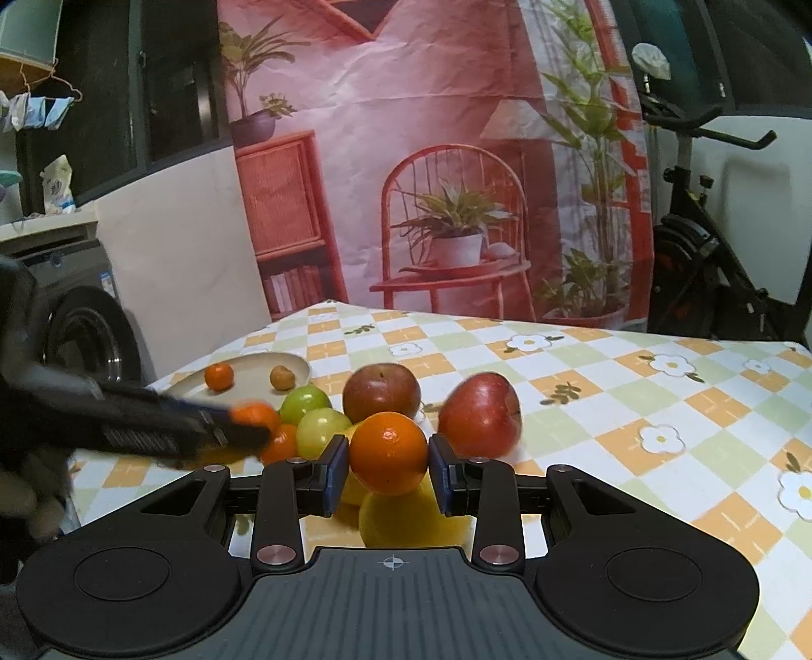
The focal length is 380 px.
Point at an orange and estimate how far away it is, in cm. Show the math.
Pixel: (387, 448)
Endpoints: (388, 411), (388, 495)
Size in pixels = 495 − 411 = 84 px
Actual size ≈ 3.1 cm
Depth = focal length × actual size ÷ size in pixels = 380 × 3.1 ÷ 84 = 14.0 cm
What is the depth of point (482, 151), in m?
0.882
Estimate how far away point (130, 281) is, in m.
1.153
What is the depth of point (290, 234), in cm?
90.5
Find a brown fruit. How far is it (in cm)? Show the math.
Pixel: (376, 388)
Endpoints: (342, 395), (419, 388)
Size in pixels = √((419 − 342)² + (395 − 388)²) = 77 px
Actual size ≈ 6.2 cm
Depth = focal length × actual size ÷ size in pixels = 380 × 6.2 ÷ 77 = 30.6 cm
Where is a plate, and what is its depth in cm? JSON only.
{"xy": [252, 369], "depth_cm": 46.4}
